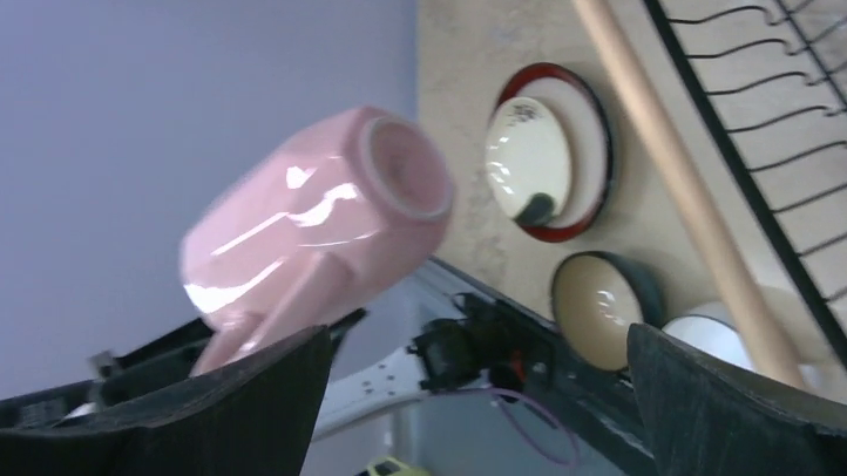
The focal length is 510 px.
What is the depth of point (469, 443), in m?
0.869
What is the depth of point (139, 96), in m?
0.656
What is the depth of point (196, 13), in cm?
67.1
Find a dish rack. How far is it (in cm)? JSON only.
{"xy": [827, 86], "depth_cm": 37.3}
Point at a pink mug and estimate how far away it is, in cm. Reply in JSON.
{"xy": [319, 230], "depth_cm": 19.2}
